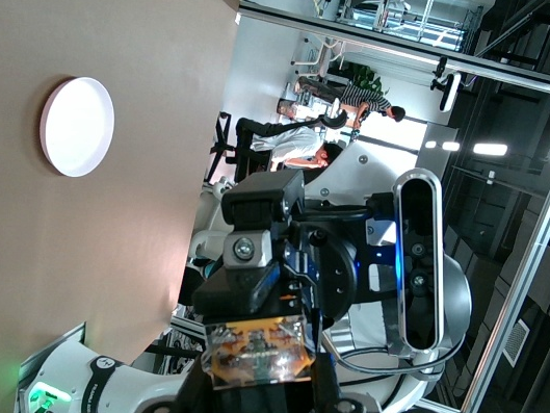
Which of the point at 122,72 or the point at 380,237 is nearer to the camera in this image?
the point at 380,237

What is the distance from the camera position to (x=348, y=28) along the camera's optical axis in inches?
55.23

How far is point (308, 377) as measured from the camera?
142 mm

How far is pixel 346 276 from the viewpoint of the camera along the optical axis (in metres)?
0.263

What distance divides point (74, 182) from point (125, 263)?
36.9 cm

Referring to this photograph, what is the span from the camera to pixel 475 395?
55.26 inches

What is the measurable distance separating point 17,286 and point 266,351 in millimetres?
785

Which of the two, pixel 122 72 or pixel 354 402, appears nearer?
pixel 354 402

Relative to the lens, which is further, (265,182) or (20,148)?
(20,148)

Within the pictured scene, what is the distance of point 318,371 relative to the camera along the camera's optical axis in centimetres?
13.9

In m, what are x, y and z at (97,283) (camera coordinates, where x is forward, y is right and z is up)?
(1.024, -0.449, -0.195)

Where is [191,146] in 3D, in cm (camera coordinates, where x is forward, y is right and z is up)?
(138.0, -27.9, 20.2)

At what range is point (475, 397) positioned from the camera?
55.29 inches

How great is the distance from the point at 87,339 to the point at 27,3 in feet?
2.577

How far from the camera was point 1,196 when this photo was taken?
26.39 inches

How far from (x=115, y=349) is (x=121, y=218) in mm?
440

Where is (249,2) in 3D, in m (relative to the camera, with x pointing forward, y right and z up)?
(1.450, -0.091, 0.719)

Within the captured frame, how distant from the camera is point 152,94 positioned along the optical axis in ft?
3.423

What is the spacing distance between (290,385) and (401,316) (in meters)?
0.108

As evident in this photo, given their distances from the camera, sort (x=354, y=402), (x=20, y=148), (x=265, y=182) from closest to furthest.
(x=354, y=402) → (x=265, y=182) → (x=20, y=148)

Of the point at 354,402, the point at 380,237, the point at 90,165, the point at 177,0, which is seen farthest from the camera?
the point at 177,0

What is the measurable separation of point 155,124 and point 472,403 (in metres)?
1.436

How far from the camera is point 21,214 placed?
72.3 cm
